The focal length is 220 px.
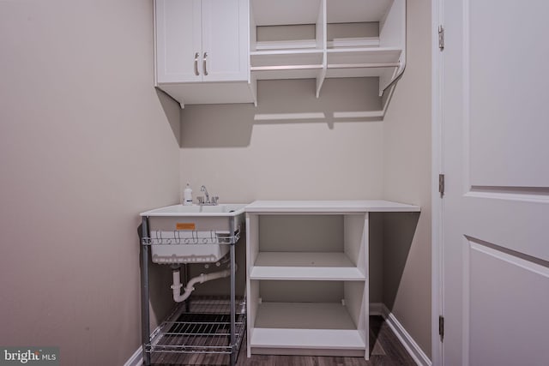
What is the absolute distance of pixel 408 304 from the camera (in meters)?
1.42

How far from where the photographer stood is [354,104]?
1856mm

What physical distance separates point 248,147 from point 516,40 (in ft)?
5.10

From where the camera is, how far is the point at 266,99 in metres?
1.88

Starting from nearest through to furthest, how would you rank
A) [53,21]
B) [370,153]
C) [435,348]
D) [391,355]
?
1. [53,21]
2. [435,348]
3. [391,355]
4. [370,153]

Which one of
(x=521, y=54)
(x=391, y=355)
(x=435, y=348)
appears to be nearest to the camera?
(x=521, y=54)

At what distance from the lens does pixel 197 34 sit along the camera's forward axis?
4.82 ft

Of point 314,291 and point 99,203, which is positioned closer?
point 99,203

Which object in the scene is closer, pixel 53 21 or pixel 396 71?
pixel 53 21

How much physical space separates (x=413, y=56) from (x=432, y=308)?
1.42 meters

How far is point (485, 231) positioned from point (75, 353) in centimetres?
170

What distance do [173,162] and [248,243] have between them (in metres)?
0.95

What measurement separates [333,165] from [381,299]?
1.18 m

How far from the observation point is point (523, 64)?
0.72 metres

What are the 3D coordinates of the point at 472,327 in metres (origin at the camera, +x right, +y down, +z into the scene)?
(0.83, 0.60, 0.94)

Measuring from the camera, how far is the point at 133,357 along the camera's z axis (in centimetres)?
125

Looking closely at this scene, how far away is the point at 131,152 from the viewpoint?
127cm

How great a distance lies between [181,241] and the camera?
1270mm

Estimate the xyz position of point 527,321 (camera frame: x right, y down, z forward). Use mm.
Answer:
(822, 449, 731)

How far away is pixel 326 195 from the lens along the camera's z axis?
74.1 inches

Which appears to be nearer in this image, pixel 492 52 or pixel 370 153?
pixel 492 52

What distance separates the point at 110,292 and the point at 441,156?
5.80 feet

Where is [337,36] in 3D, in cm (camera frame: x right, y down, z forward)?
(52, -120, 184)
